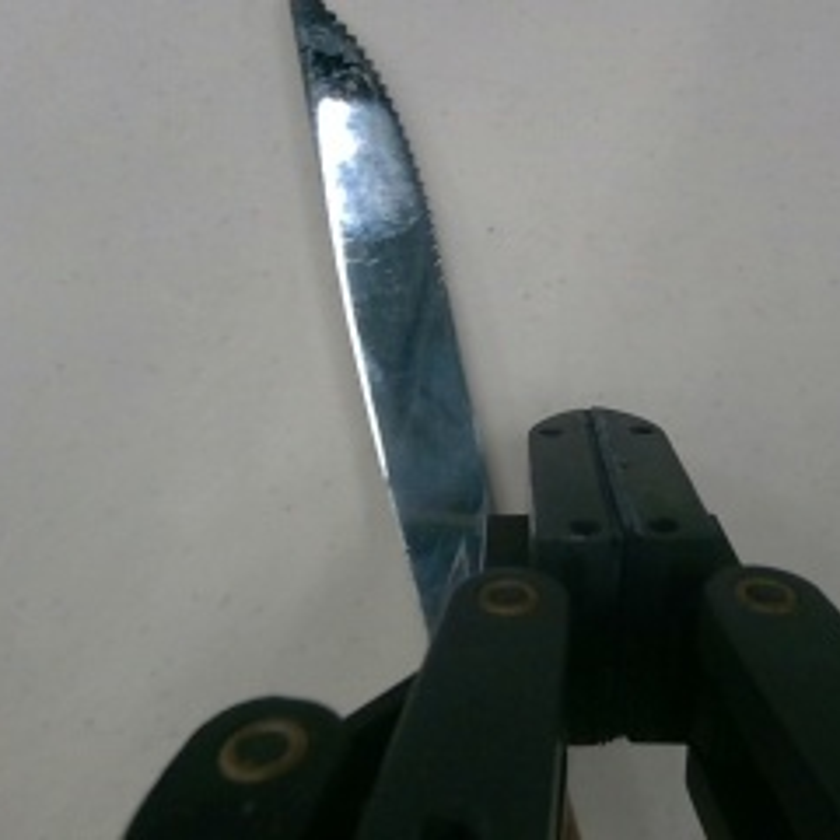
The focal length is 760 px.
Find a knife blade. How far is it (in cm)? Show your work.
Position in the image: (397, 306)
Opposite edges: (349, 316), (444, 295)
Size in pixels = sqrt((444 - 349)^2 + (316 - 295)^2) = 97 px
Actual size: about 1.4 cm
Distance = focal length * actual size / size in pixels = 760 * 1.4 / 97 = 11.0 cm
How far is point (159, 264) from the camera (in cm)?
11.1
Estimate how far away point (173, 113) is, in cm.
11.7
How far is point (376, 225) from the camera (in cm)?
11.6
